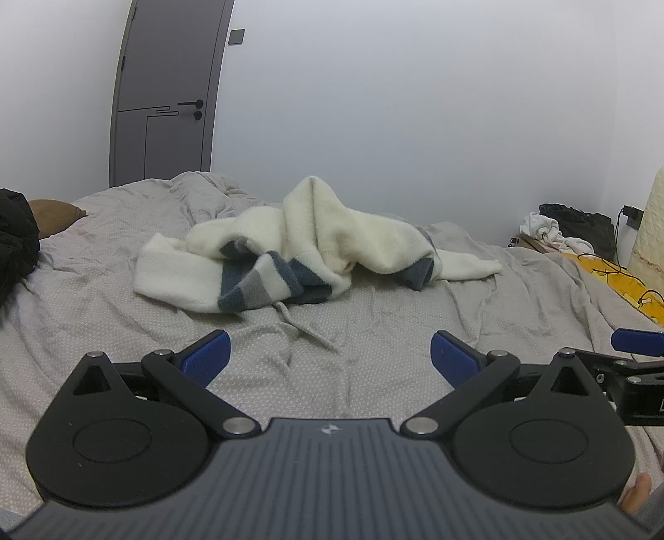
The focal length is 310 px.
nearer item, pixel column 422, row 311 vs pixel column 545, row 181:
pixel column 422, row 311
farthest of pixel column 124, row 45 and pixel column 239, row 506:
pixel column 124, row 45
depth of pixel column 230, row 291:
45.2 centimeters
pixel column 506, row 177 camera depth:
118.4 centimeters
distance camera to pixel column 247, row 307:
45.3 centimeters
spatial distance pixel column 239, row 506 to pixel column 247, row 307:
43.1 centimeters
pixel column 422, row 311 ↔ pixel column 230, row 291 distance:
34.1 centimeters
